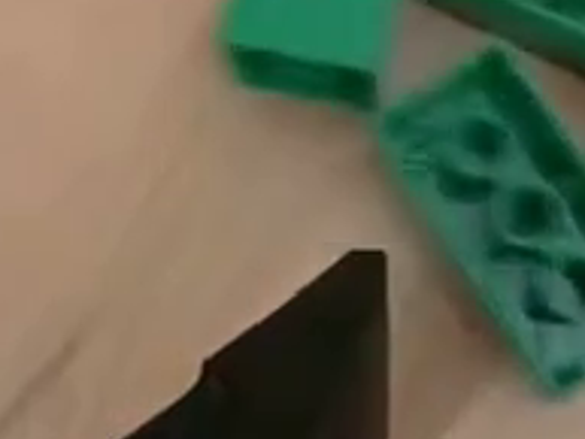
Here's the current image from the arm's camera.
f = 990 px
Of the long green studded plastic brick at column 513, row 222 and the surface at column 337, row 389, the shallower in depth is the surface at column 337, row 389.
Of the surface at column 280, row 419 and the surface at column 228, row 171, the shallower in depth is the surface at column 280, row 419.
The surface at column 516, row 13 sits 19.5 centimetres from the camera.
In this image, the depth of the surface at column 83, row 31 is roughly 22.2 centimetres.
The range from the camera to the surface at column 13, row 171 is 21.8 centimetres.
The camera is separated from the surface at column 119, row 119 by 21.8 centimetres.
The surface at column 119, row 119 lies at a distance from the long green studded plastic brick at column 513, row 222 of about 8.8 centimetres.
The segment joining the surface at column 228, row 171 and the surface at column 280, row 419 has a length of 14.7 centimetres.
